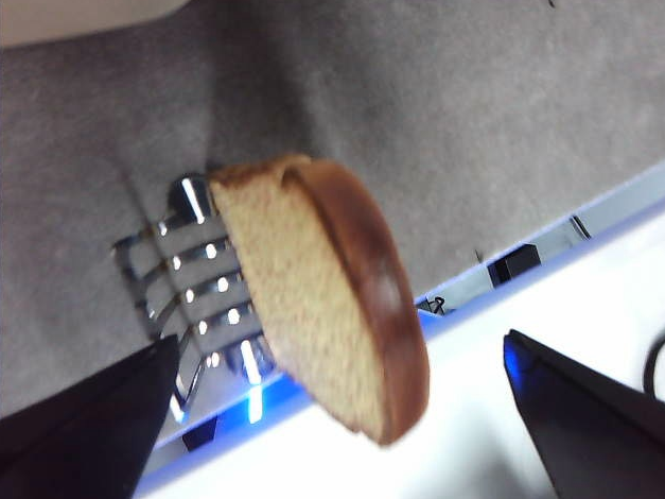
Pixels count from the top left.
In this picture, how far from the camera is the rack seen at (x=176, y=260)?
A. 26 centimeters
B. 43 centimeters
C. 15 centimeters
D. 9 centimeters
A
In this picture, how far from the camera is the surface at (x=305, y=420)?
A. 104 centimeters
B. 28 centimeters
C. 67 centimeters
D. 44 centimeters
B
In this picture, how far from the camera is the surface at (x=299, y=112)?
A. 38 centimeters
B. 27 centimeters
B
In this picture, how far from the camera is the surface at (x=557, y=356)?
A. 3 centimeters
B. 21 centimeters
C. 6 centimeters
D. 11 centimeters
D
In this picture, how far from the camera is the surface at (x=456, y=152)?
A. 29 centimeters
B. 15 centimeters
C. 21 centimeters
A
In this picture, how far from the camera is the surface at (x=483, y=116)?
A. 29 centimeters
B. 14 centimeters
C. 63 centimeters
A
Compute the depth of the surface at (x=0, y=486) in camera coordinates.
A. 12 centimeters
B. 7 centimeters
B
